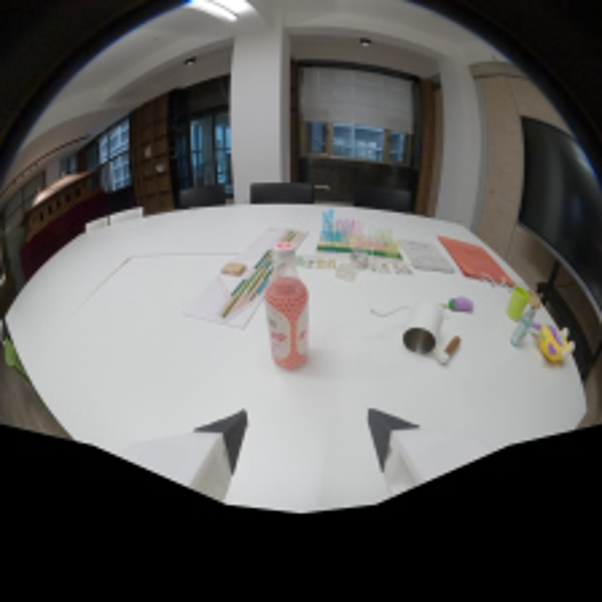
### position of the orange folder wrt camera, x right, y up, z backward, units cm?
(71.5, 16.8, -76.4)

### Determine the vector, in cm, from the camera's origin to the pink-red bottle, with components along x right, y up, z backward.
(-2.0, 0.8, -31.8)

